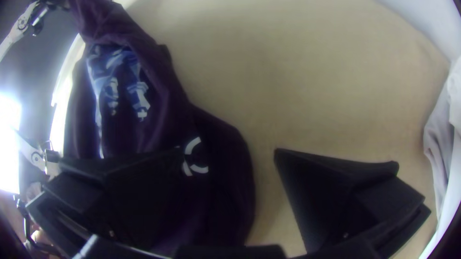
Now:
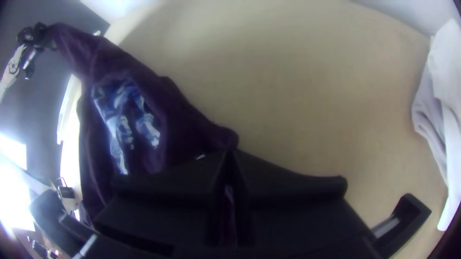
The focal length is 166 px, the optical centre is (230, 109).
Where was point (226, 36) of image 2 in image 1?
[237, 10]
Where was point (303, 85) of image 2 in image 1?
[316, 75]
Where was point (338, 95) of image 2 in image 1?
[352, 94]
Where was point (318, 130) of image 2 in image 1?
[325, 129]
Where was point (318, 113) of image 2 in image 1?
[327, 110]
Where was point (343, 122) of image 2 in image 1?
[353, 125]
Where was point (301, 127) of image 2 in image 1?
[306, 122]
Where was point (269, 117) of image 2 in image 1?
[271, 104]
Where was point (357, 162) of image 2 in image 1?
hidden
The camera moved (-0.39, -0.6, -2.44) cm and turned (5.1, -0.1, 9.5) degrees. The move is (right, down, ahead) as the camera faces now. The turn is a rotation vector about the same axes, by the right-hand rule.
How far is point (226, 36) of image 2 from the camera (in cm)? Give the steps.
Same point in image 1: (237, 10)
Lens distortion: too large to triangulate
Estimated depth ≈ 21.5 cm
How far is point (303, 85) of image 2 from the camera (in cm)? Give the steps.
Same point in image 1: (316, 75)
Lens distortion: too large to triangulate
Estimated depth ≈ 16.0 cm
